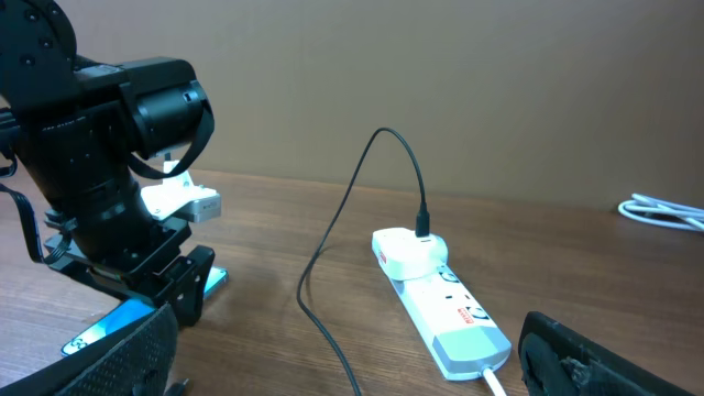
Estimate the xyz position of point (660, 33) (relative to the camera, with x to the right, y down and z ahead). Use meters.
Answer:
(0.409, -0.215, 0.464)

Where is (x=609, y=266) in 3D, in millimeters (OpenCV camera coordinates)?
(323, 86, 437)

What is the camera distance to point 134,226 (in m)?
0.260

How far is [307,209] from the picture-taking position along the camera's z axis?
56.0 centimetres

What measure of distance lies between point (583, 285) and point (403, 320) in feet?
0.733

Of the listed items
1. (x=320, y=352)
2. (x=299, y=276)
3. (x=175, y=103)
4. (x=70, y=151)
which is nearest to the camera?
(x=70, y=151)

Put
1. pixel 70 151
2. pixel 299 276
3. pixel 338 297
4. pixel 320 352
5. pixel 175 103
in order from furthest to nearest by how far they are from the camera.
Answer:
pixel 299 276 → pixel 338 297 → pixel 320 352 → pixel 175 103 → pixel 70 151

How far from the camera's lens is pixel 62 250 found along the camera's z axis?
264 millimetres

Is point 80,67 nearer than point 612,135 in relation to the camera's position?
Yes

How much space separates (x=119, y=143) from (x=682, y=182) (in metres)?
0.723

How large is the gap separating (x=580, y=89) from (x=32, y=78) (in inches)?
23.86

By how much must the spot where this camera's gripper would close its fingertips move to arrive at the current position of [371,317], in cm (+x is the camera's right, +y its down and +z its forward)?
(2.3, 8.4, 25.8)

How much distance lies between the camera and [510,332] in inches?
13.32

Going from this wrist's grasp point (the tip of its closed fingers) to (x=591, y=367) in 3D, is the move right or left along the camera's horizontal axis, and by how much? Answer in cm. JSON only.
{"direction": "right", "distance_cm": 4.7}

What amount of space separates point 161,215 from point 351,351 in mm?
202

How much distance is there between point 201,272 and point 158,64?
0.167m

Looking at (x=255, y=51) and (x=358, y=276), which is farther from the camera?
(x=255, y=51)

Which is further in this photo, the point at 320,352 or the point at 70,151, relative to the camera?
the point at 320,352

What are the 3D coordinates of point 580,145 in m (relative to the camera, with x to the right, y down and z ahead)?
(0.356, -0.079, 0.544)

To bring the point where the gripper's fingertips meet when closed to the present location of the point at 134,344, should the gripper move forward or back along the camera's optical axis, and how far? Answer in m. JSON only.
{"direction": "back", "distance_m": 0.018}

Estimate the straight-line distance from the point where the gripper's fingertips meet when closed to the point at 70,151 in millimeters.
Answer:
217

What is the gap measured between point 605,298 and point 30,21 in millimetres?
529

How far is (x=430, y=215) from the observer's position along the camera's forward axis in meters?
0.549

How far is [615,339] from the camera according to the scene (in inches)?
13.13

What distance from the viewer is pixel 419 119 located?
1.901 feet

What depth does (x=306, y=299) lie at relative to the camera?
37.4 centimetres

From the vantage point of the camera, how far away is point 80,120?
8.43 inches
